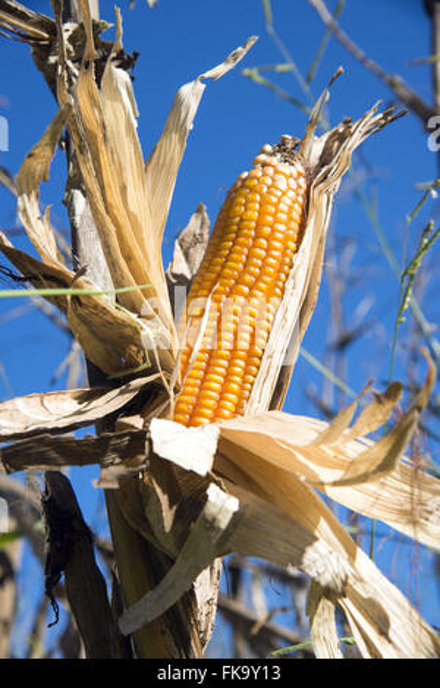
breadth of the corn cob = 4.5 cm
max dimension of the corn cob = 15.8 cm
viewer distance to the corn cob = 55.0 cm
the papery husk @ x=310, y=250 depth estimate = 57.6 cm
